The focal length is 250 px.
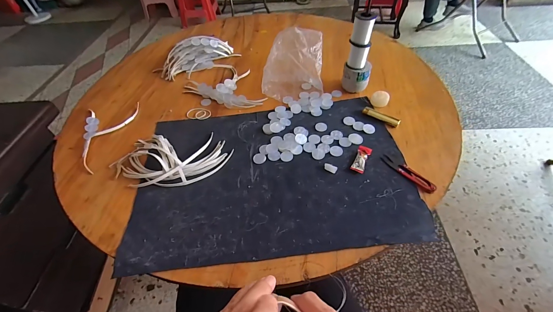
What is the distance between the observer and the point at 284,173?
481mm

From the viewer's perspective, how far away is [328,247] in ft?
1.267

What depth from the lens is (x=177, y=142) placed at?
0.550 metres

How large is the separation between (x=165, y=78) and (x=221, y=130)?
0.953ft

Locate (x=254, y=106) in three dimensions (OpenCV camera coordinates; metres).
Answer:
(-0.055, -0.122, 0.620)

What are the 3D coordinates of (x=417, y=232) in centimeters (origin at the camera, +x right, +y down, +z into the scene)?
(22.1, 11.9, 39.6)

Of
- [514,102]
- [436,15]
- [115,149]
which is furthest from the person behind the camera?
[436,15]

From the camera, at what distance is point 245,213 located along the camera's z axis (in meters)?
0.435

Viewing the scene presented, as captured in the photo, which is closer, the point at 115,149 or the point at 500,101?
the point at 115,149

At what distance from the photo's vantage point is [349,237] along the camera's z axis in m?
0.394

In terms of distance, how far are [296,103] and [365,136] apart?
0.593 ft

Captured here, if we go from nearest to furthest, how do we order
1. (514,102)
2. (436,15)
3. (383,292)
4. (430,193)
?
1. (430,193)
2. (383,292)
3. (514,102)
4. (436,15)

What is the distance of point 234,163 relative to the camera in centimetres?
50.7

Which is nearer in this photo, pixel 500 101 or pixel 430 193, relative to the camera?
pixel 430 193

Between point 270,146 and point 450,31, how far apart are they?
237.9 cm

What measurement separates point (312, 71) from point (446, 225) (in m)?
0.964

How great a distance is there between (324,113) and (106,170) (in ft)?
1.561

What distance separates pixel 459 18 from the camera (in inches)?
86.53

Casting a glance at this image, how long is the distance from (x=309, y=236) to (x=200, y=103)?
0.437m

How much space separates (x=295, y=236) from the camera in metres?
0.400

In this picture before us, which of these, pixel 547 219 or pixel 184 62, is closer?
pixel 184 62

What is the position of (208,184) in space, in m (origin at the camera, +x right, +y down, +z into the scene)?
(-0.130, 0.055, 0.481)

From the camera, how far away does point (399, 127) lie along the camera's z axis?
546mm
